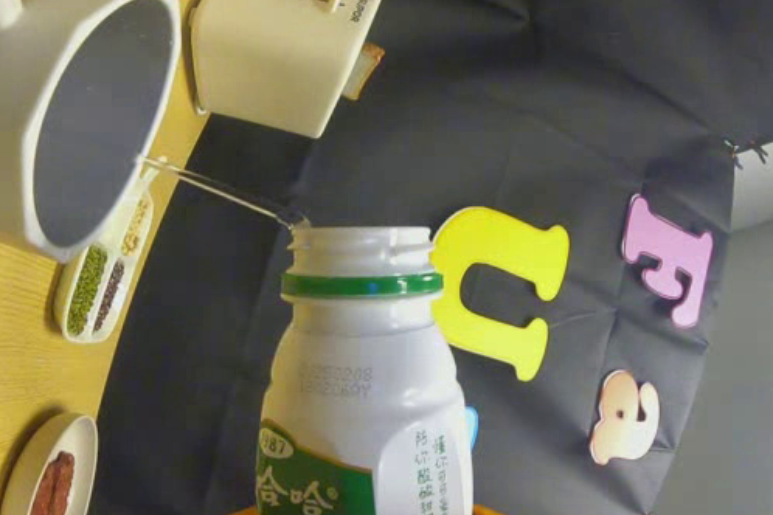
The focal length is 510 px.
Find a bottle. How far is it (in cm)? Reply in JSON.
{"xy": [363, 438], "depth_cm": 10.1}
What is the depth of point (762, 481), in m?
1.601
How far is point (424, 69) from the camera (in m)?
1.024
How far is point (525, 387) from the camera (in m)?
1.024
